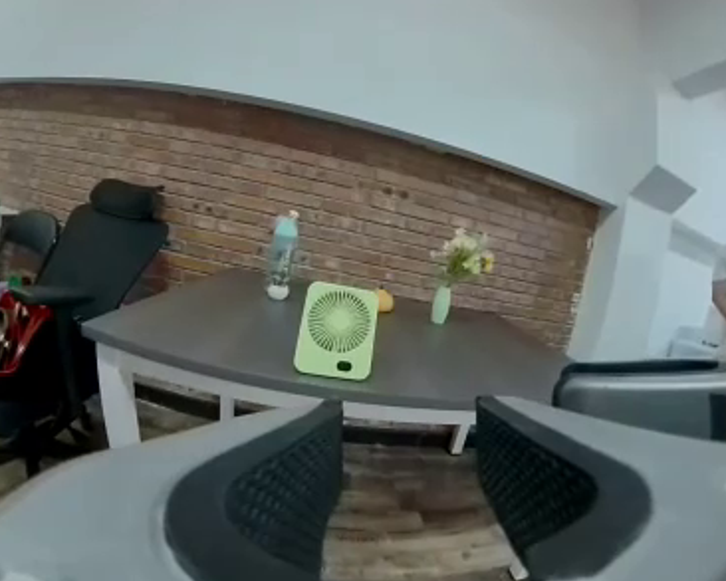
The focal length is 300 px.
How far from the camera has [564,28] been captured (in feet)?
3.03

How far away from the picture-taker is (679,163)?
0.87 metres

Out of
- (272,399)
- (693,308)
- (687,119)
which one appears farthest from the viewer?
(693,308)

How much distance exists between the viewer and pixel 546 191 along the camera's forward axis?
48.11 inches

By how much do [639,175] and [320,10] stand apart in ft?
5.34

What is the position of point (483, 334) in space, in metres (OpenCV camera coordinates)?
(0.398, 0.155, 0.954)

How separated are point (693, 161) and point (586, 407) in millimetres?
1864

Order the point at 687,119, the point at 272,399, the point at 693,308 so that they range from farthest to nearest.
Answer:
the point at 693,308, the point at 687,119, the point at 272,399

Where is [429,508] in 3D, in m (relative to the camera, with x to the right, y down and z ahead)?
(0.230, 0.887, 1.068)

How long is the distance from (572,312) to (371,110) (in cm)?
140.9

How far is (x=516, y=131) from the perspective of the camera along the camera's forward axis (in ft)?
3.41

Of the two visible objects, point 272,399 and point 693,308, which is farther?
point 693,308

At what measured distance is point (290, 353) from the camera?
584 millimetres

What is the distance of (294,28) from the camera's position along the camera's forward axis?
3.093 feet

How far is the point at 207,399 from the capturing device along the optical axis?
1.36 m

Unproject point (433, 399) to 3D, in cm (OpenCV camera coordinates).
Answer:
(11.8, 19.4, 50.8)

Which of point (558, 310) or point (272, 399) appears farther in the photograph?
point (558, 310)

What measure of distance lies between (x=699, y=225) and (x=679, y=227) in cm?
20.4

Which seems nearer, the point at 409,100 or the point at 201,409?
the point at 409,100

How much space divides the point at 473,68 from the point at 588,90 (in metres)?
0.63

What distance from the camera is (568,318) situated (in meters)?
1.36

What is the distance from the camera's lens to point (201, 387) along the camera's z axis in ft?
1.65

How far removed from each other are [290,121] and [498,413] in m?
1.33
